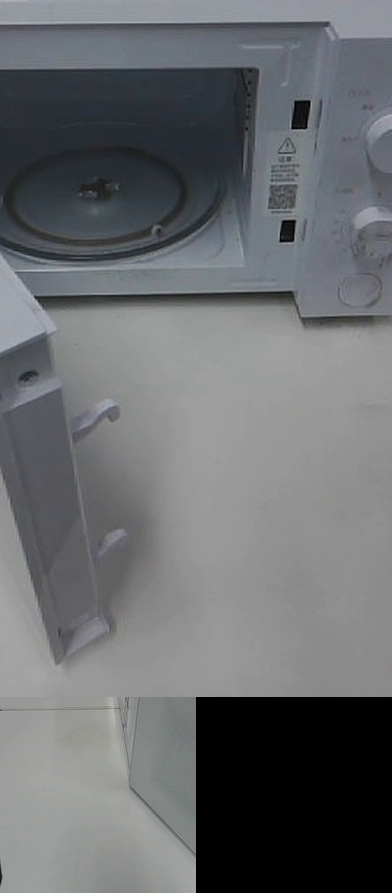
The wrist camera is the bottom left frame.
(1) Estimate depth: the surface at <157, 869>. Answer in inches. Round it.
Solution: about 17 in
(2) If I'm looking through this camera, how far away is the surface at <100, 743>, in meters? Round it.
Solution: about 0.59 m
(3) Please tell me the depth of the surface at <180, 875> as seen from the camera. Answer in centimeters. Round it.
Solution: about 41 cm
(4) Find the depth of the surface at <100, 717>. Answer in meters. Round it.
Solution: about 0.64 m
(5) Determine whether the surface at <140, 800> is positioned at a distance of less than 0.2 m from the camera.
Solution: no
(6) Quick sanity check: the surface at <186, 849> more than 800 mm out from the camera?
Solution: no
